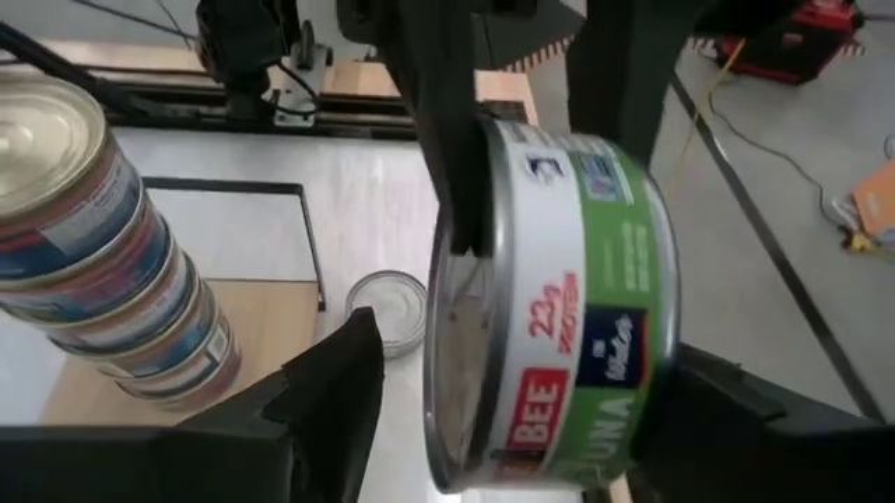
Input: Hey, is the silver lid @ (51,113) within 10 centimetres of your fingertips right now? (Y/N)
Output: N.
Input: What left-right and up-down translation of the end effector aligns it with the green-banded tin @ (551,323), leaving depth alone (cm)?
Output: 0.6 right / 1.9 up
